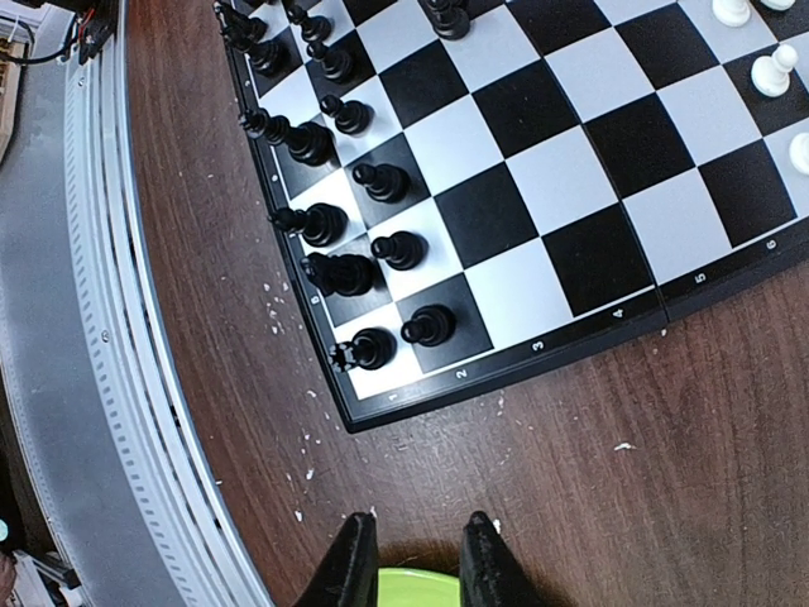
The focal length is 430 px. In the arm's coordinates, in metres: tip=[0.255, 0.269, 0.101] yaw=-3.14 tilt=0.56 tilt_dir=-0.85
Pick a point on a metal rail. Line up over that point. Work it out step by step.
Metal rail: pixel (76, 316)
Where the gripper would land: (497, 426)
Gap right in the picture ≈ -0.381 m
Gap up in the picture ≈ 0.045 m
Picture right, in the arm's axes = (cos(yaw), sin(yaw)) = (cos(-3.14), sin(-3.14)) = (-1.000, -0.002)
Picture up, in the arm's axes = (-sin(yaw), cos(yaw)) = (0.002, -1.000)
Move = gap right × picture right + gap up × picture up = -0.381 × (-1.000, -0.002) + 0.045 × (0.002, -1.000) = (0.381, -0.044) m
Target = tip + move = (0.255, 0.269) + (0.381, -0.044) = (0.636, 0.225) m
Distance to move = √(0.381² + (-0.044)²) = 0.384 m
Lined up before moving (within 0.02 m)? 0.384 ≥ 0.02, so no
